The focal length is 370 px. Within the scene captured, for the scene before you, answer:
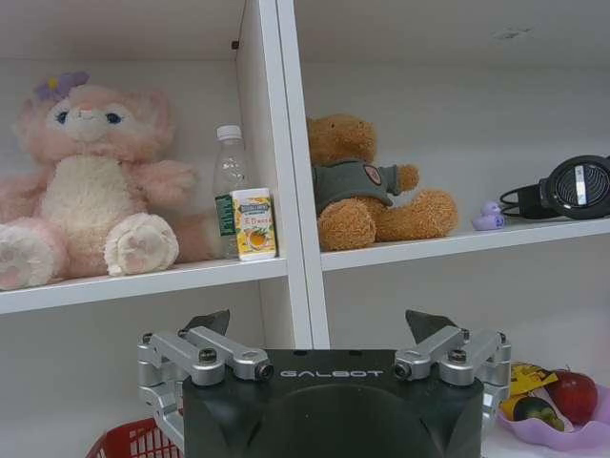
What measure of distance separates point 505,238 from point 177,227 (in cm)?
44.1

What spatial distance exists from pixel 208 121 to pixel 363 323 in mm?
437

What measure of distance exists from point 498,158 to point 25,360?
88.3cm

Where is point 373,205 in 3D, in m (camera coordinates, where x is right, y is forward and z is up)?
(0.103, 0.529, 0.037)

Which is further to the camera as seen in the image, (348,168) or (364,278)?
(364,278)

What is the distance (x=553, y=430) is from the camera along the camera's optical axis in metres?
0.539

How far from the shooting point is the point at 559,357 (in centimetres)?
77.0

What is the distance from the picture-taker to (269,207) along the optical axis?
1.369ft

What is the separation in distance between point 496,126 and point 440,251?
44.8cm

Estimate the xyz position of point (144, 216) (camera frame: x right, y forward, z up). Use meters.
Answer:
(-0.161, 0.383, 0.016)

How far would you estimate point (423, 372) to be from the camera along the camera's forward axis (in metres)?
0.115

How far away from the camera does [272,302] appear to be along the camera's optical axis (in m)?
0.506

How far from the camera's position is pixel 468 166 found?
725 millimetres

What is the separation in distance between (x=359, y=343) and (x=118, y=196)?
46.2cm

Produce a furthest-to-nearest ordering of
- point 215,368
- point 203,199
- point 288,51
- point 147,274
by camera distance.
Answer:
1. point 203,199
2. point 288,51
3. point 147,274
4. point 215,368

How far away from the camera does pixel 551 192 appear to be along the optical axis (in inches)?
23.04

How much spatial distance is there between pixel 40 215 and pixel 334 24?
0.462 meters

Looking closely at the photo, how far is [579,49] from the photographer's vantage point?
710 millimetres

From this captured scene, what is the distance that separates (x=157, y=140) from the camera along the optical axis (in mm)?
505

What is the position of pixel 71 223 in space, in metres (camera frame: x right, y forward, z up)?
(-0.258, 0.417, 0.009)

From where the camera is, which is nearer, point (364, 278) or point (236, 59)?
point (236, 59)

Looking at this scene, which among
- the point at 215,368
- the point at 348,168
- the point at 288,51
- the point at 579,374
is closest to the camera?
the point at 215,368

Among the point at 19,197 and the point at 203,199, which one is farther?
the point at 203,199
